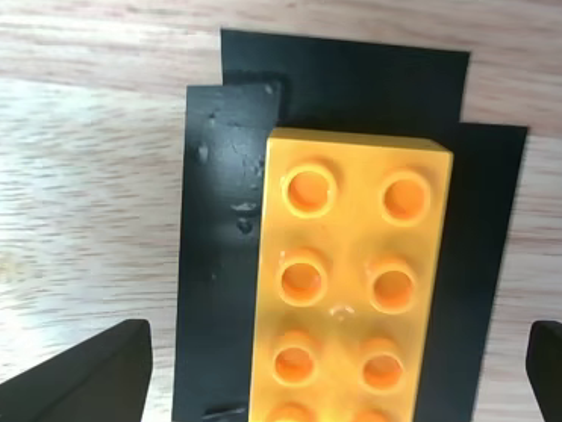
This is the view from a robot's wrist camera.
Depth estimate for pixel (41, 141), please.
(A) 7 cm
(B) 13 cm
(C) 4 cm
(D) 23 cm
B
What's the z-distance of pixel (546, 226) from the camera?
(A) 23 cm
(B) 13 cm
B
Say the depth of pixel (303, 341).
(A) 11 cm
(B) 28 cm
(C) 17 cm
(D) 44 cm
A
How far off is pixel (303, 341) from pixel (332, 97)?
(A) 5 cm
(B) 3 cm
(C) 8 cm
A
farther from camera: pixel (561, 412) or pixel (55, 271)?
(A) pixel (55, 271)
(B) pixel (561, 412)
A
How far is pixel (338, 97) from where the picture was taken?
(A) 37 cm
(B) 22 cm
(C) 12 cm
C
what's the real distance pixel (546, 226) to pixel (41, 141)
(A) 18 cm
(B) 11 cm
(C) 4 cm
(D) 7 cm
B
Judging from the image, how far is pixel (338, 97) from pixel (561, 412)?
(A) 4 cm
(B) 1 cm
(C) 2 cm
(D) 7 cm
D
